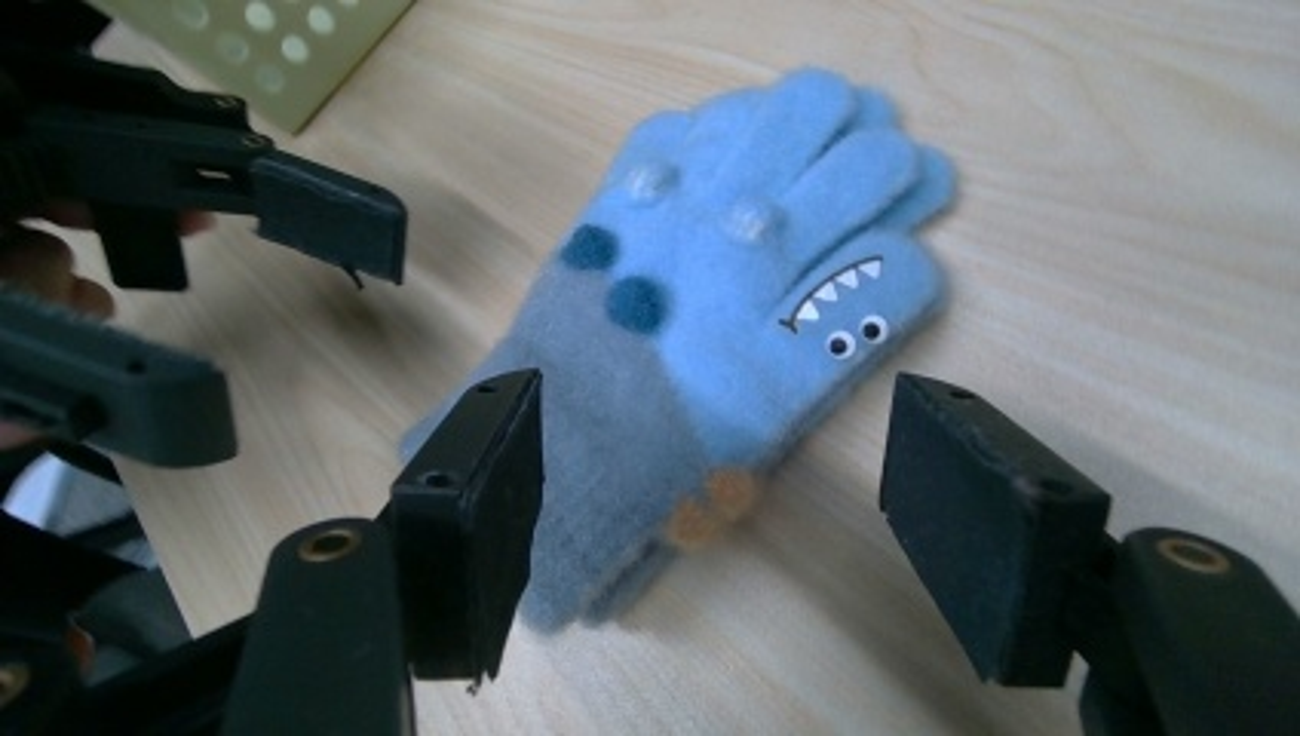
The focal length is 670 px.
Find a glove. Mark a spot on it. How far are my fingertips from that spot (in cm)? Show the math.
Where the fingertips would meet: pixel (701, 406), depth ≈ 11.2 cm
Glove: pixel (737, 283), depth ≈ 14.8 cm
Forward = object depth − fingertip depth = 14.8 − 11.2 = 3.6 cm
Right of the fingertips ≈ 1.1 cm
Down from the fingertips ≈ -2.5 cm
Distance = √(forward² + right² + down²) = √(3.6² + 1.1² + (-2.5)²) = 4.5 cm
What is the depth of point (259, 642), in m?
0.053
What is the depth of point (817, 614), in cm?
12.9
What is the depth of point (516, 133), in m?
0.219
